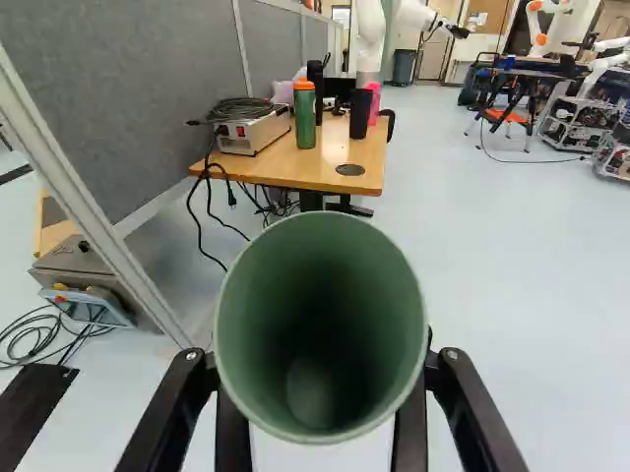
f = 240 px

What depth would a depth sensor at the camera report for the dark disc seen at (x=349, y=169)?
about 74 centimetres

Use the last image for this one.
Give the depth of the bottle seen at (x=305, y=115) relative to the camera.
about 79 centimetres

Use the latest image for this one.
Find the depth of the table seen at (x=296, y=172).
about 71 centimetres

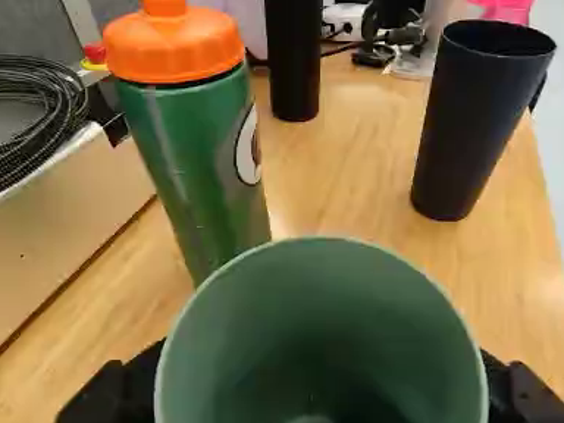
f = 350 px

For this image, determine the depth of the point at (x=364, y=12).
about 74 centimetres

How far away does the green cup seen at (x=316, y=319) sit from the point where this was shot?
about 15 centimetres

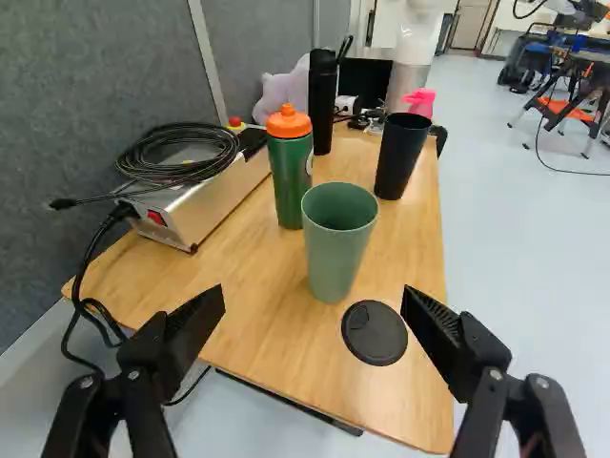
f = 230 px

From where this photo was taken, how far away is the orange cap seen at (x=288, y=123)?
about 32 centimetres

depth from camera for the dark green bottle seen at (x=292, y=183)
about 38 centimetres

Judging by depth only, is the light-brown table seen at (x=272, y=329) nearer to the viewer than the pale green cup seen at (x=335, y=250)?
no

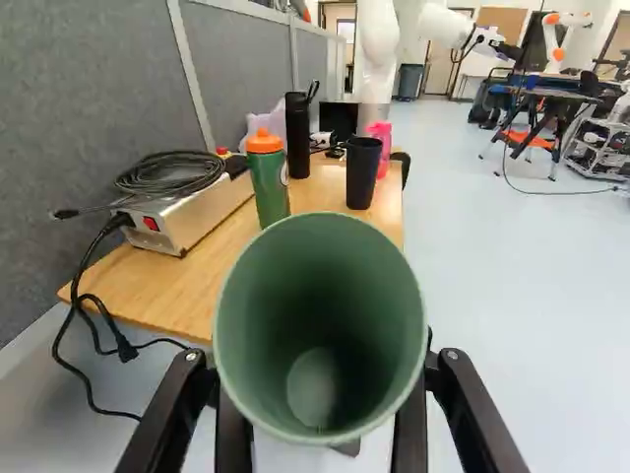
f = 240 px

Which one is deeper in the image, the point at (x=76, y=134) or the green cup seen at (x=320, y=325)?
the point at (x=76, y=134)

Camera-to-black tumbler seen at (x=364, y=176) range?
about 57 centimetres

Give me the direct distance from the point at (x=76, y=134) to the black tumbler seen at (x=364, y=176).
about 58 centimetres

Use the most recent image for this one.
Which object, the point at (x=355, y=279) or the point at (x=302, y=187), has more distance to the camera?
the point at (x=302, y=187)

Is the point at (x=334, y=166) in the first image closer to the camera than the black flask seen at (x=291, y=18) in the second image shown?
no

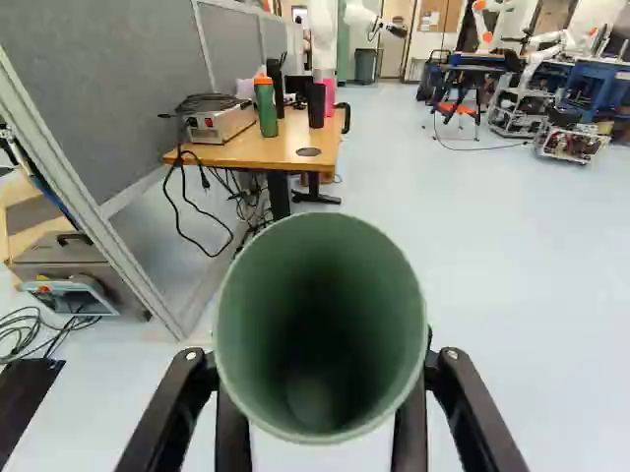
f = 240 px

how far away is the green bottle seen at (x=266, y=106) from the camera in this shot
about 90 centimetres

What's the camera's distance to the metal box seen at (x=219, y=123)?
about 85 centimetres

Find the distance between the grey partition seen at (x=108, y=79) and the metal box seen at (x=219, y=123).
about 31 centimetres

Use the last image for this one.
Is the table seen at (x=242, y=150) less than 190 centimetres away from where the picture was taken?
yes

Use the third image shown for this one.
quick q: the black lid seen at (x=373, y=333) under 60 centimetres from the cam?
yes

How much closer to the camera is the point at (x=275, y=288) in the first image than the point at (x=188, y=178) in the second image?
8 centimetres

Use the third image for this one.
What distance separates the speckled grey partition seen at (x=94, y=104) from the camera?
about 37 centimetres

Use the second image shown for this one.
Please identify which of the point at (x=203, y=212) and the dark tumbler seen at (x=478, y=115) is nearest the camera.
the point at (x=203, y=212)

